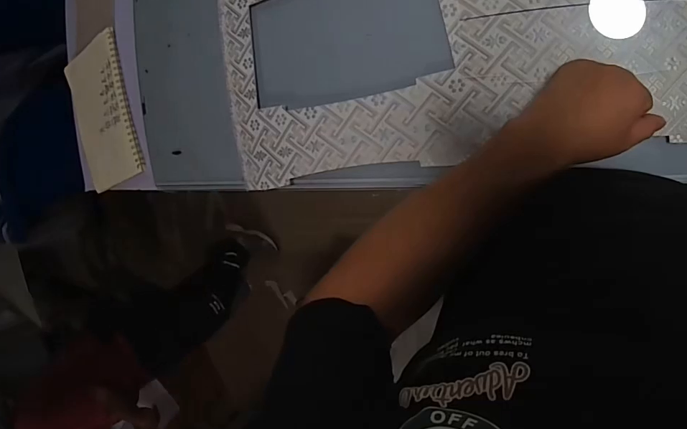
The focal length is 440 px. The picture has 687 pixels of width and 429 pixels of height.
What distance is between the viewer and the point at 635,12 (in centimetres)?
127.0

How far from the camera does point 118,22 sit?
2.354ft

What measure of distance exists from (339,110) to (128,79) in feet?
1.553

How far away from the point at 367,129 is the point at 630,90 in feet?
0.999

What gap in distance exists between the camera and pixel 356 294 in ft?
1.128

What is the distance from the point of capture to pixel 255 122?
0.590 m

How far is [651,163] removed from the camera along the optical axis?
0.380m

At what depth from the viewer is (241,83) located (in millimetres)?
584

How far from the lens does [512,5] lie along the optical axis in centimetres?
39.5

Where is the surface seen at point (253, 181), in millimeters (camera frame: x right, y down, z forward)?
(-130, -45, 624)

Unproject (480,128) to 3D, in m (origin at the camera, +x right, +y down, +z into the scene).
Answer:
(0.147, -0.094, 0.457)

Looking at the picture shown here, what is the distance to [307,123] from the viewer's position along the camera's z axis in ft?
1.806

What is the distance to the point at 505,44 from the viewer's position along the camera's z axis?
414 millimetres

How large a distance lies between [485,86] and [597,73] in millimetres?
150

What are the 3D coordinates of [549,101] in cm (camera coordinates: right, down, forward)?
(15.7, -8.7, 30.6)
